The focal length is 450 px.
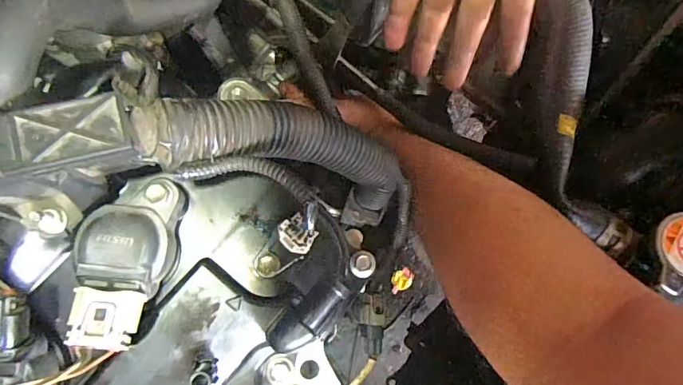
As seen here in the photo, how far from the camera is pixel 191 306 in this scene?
228 millimetres

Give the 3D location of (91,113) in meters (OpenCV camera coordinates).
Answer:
(-0.099, -0.031, 0.179)

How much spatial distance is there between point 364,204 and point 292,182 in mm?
149

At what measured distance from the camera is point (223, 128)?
21.4 centimetres

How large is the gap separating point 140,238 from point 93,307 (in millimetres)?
35

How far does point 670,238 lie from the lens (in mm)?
273

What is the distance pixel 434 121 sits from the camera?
0.367 m

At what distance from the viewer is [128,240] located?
207mm

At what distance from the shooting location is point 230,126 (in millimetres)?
216

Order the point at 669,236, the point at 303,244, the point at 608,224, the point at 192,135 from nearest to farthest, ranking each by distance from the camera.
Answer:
1. the point at 192,135
2. the point at 303,244
3. the point at 669,236
4. the point at 608,224

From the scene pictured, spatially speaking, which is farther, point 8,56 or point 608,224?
point 608,224

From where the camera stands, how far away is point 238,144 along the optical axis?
8.62 inches

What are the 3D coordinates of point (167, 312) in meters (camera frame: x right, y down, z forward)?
(-0.087, 0.060, 0.225)

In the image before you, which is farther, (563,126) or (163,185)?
(563,126)

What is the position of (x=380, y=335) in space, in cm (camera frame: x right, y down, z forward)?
(3.3, 12.2, 38.7)

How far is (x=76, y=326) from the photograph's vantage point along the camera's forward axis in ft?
0.634

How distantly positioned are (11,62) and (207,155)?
82 millimetres

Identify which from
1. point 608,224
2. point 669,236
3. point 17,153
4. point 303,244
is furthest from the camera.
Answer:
point 608,224

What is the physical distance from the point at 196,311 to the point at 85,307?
51 mm

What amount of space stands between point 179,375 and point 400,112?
10.01 inches

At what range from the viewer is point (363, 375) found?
37.5cm

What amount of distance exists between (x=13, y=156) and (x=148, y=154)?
0.048 m

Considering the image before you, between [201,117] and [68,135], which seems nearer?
[68,135]
